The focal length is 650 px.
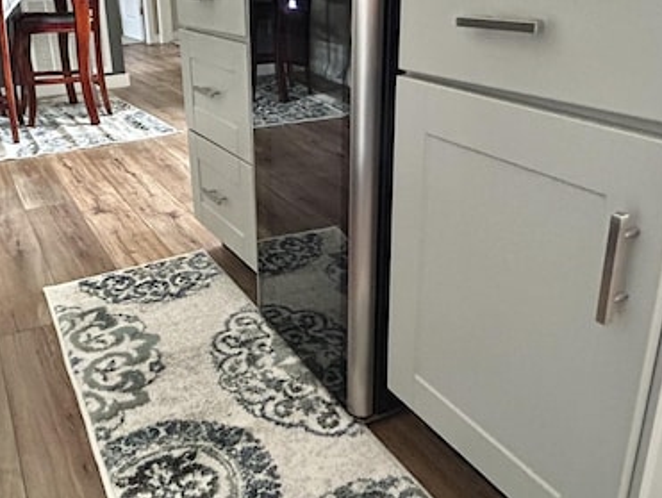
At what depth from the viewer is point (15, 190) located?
2.44 metres

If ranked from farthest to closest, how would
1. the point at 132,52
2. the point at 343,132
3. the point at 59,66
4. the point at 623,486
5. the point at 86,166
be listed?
the point at 132,52
the point at 59,66
the point at 86,166
the point at 343,132
the point at 623,486

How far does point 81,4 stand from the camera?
312 cm

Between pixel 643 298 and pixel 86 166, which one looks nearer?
pixel 643 298

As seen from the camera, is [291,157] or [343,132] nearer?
[343,132]

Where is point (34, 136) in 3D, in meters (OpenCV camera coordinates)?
(-1.53, -0.58, 3.18)

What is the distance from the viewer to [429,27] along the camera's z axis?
870 mm

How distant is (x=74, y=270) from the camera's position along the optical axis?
181 cm

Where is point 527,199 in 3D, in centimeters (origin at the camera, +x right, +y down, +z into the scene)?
(23, -6, 79)

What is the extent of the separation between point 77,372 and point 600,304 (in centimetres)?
107

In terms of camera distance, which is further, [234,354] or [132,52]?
[132,52]

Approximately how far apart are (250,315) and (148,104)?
2666mm

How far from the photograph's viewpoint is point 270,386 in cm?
133

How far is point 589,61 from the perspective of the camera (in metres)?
0.67

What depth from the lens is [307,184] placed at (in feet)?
4.08

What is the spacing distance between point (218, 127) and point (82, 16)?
6.75 feet

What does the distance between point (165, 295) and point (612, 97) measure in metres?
1.27

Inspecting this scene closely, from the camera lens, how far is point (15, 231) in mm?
2069

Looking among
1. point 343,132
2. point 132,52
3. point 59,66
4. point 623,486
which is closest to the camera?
point 623,486

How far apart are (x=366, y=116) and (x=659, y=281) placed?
0.49 meters

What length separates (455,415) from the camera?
102 cm

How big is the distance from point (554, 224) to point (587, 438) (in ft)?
0.81

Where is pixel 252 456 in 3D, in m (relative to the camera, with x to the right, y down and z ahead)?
(-0.14, 0.36, 1.16)
